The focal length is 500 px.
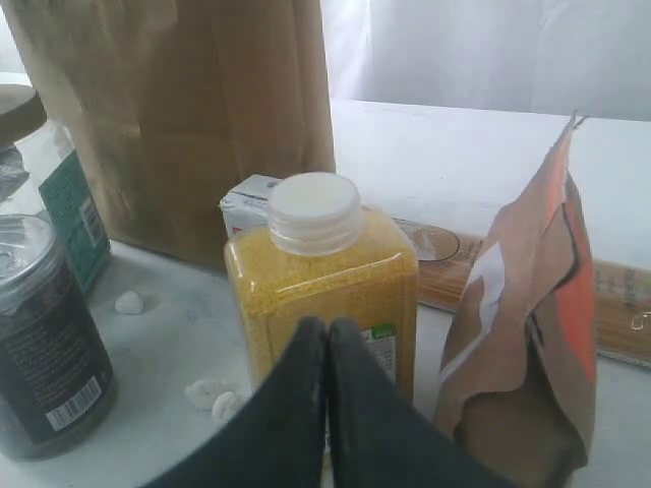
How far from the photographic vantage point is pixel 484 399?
19.6 centimetres

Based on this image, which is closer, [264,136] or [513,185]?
[264,136]

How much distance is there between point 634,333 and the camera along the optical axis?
0.319 metres

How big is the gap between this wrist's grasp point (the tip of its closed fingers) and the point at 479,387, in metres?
0.093

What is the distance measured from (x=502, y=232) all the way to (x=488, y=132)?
416 millimetres

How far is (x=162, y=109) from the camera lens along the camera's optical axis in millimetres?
320

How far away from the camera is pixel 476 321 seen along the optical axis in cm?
23.0

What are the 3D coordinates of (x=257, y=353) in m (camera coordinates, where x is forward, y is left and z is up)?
(0.224, 0.030, -0.059)

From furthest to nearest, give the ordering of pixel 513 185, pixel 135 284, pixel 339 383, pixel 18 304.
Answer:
pixel 513 185 → pixel 135 284 → pixel 18 304 → pixel 339 383

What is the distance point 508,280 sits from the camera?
221mm

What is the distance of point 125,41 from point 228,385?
22.4 cm

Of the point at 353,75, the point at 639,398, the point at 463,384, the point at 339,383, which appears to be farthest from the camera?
the point at 353,75

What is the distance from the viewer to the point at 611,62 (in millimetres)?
654

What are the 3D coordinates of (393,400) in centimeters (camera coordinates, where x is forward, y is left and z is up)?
(8.2, -1.1, -2.9)

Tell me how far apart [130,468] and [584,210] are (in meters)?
0.424

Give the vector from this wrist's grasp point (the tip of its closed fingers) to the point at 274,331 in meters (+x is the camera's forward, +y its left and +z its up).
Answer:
(0.096, 0.021, -0.016)

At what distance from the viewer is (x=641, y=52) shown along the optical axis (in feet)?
2.083

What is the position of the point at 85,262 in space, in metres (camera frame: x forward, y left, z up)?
(0.418, 0.197, -0.034)

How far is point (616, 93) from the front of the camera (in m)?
0.668

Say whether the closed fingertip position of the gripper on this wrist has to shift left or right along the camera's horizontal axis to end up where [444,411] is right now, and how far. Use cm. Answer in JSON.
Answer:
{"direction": "right", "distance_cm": 5.2}

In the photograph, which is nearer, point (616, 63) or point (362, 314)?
point (362, 314)

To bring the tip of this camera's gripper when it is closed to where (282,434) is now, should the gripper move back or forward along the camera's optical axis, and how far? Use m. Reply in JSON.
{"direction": "back", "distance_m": 0.049}

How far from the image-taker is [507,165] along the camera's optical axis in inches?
21.91

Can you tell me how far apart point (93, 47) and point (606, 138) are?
1.805ft

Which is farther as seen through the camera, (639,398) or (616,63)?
(616,63)

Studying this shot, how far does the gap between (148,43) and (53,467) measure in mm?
252

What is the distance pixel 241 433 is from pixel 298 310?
0.142m
